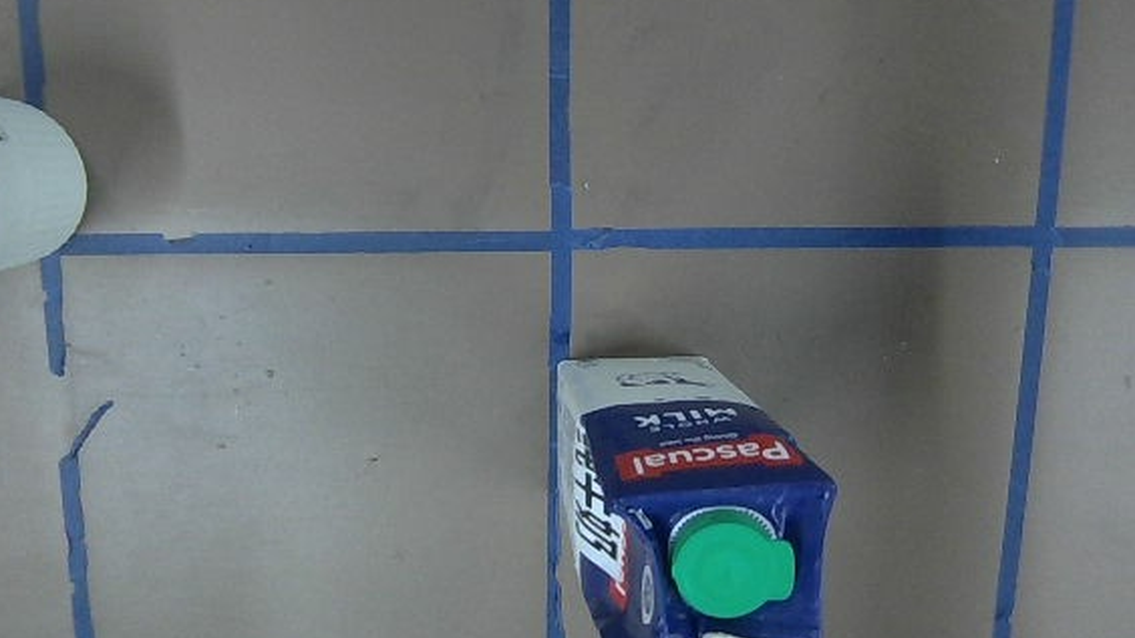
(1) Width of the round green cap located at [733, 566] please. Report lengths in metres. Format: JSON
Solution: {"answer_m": 0.036}
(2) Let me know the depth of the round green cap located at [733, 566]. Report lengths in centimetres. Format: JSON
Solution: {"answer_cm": 27.8}
